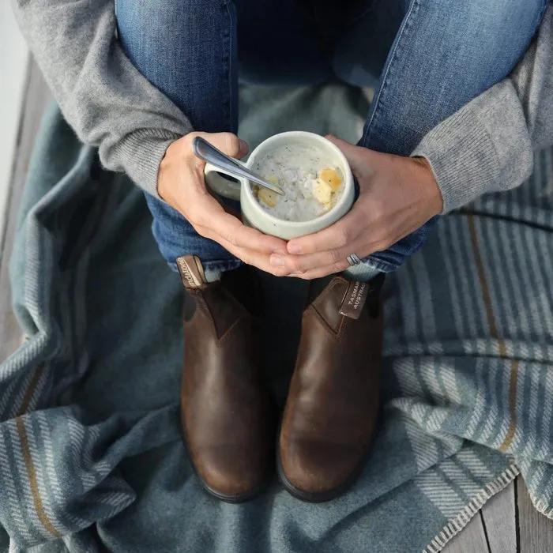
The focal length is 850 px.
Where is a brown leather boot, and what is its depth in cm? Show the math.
Position in the image: (224, 384)
Edge pixels: (196, 258), (236, 500)
Apparent span = sqrt((236 - 196)^2 + (500 - 258)^2) = 245 px
Actual span ≈ 30.3 cm
Distance from the camera = focal length * actual span / apparent span = 850 * 30.3 / 245 = 105.1 cm
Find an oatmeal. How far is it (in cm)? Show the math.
Position in the image: (299, 183)
Edge pixels: (252, 168), (342, 190)
Apparent span = sqrt((342 - 252)^2 + (190 - 168)^2) = 93 px
Actual span ≈ 8.6 cm
Distance from the camera = focal length * actual span / apparent span = 850 * 8.6 / 93 = 78.6 cm
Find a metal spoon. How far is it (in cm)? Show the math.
Position in the image: (229, 163)
Edge pixels: (192, 143), (284, 194)
Apparent span = sqrt((284 - 192)^2 + (194 - 143)^2) = 105 px
Actual span ≈ 9.3 cm
Distance from the camera = focal length * actual span / apparent span = 850 * 9.3 / 105 = 75.3 cm
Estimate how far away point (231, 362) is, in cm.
104.3
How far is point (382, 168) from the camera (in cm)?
87.2
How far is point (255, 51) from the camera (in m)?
1.138
